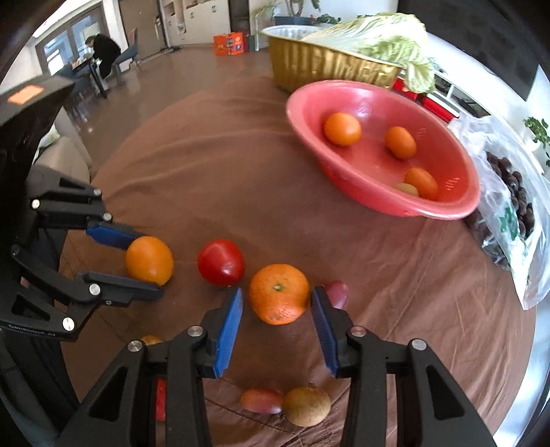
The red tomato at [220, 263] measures 3.0 cm across.
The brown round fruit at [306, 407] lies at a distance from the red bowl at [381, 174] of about 20.8 cm.
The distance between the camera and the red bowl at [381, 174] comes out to 18.9 cm.
